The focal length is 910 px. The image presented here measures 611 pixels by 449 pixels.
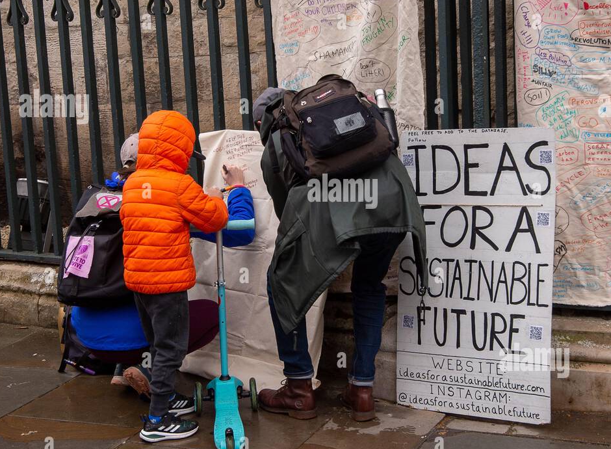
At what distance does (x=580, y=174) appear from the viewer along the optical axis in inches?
185

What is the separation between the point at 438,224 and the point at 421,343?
645 millimetres

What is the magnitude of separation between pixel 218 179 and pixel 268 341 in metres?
1.01

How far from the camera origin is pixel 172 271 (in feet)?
14.7

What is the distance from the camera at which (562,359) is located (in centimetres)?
469

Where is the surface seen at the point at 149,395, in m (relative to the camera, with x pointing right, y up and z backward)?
(-0.86, -0.94, -5.06)

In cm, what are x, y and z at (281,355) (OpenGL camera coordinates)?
(-13, -69, -482)

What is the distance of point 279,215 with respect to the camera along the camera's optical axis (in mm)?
4744

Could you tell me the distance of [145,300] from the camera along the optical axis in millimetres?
4545

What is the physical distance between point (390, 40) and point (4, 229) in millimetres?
4740

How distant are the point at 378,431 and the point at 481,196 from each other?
132 centimetres

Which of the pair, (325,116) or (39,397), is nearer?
(325,116)

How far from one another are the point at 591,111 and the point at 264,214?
188 cm

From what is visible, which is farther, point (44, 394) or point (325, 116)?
point (44, 394)

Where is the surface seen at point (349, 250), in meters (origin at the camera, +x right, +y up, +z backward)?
(0.21, -0.12, -4.37)

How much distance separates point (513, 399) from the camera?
15.0 feet

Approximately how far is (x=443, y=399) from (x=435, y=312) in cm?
46

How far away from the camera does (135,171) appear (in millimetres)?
4671

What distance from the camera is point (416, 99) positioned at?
16.2 feet

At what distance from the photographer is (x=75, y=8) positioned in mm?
8281

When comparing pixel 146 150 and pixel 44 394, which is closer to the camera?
pixel 146 150
